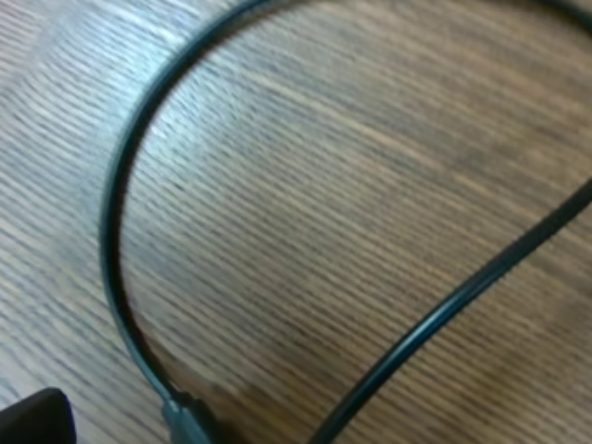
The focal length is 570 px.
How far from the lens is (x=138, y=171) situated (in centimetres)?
15.0

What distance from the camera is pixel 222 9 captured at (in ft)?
0.506

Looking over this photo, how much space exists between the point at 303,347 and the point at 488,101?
74mm

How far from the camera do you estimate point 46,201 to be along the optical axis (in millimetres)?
153

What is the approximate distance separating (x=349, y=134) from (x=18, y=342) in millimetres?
97

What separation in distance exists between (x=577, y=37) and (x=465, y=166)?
0.143ft

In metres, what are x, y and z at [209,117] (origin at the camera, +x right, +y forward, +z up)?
(-0.022, 0.149, 0.027)

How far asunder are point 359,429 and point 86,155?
9.8 centimetres

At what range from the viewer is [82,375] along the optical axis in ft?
0.466

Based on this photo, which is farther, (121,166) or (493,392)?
(121,166)

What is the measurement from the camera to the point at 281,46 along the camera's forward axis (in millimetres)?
149

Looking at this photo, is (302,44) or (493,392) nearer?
(493,392)

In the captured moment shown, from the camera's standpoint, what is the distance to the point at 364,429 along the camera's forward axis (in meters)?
0.126

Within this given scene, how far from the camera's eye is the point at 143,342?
0.458 ft

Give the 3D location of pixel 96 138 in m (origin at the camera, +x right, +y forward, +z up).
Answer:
(-0.052, 0.154, 0.022)

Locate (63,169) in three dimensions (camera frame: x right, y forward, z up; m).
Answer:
(-0.060, 0.154, 0.014)

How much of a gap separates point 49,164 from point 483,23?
4.68 inches

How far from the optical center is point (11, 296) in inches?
5.90

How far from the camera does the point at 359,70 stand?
0.143 meters

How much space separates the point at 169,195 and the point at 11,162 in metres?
0.046

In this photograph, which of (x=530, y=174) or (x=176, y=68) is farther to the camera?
(x=176, y=68)
